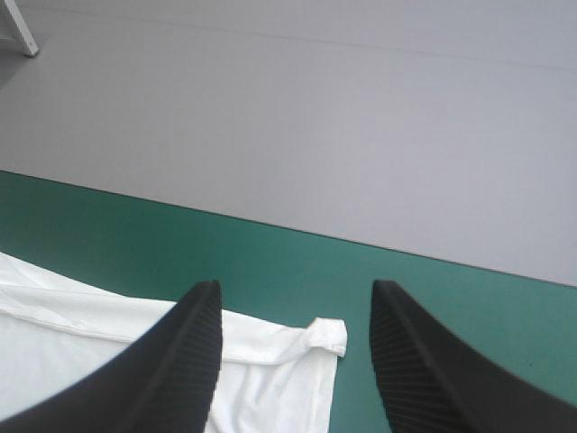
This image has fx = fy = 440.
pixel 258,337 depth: 19.0 in
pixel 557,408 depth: 2.5 in
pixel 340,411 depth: 17.3 in
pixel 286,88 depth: 29.6 in
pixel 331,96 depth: 29.0 in
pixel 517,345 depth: 18.7 in
